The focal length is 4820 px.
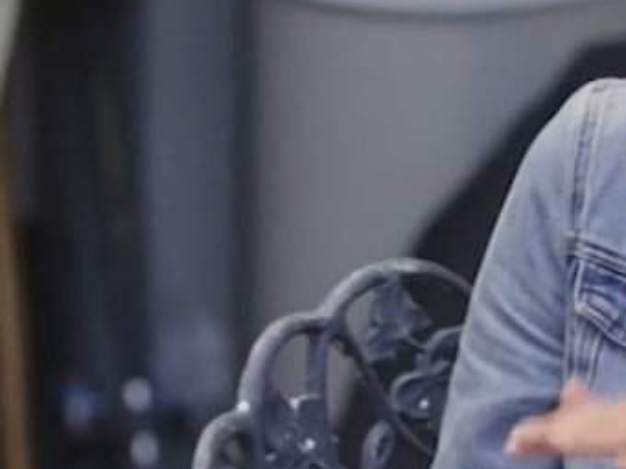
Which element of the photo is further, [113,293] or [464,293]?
[113,293]

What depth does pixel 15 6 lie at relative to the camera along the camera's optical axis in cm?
824

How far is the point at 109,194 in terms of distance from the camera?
8.87 metres

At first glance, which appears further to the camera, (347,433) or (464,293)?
(347,433)

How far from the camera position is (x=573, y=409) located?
382 cm

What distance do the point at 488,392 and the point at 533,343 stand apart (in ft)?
0.22

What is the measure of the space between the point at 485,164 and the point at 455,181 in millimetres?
139

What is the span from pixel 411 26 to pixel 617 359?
12.2 ft

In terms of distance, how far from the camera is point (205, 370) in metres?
8.89

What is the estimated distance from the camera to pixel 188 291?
8.93 metres

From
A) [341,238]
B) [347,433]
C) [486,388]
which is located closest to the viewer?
[486,388]

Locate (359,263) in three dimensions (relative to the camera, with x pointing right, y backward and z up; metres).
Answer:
(0.08, -8.16, -0.05)

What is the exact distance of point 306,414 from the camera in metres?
4.83

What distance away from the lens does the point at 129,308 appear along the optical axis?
28.8 ft

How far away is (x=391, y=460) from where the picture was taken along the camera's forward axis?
5.26m

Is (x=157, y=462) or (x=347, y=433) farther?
(x=157, y=462)

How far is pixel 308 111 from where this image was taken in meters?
8.23

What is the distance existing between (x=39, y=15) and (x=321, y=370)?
4.06m

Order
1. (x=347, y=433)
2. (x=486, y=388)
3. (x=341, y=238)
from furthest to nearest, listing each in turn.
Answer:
(x=341, y=238)
(x=347, y=433)
(x=486, y=388)

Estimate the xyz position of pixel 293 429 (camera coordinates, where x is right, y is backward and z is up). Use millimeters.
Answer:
(-19, -4788, -193)

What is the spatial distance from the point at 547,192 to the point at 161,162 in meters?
4.36

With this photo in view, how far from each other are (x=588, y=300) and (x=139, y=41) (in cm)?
442

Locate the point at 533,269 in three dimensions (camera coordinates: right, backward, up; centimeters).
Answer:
(21, -451, -3)
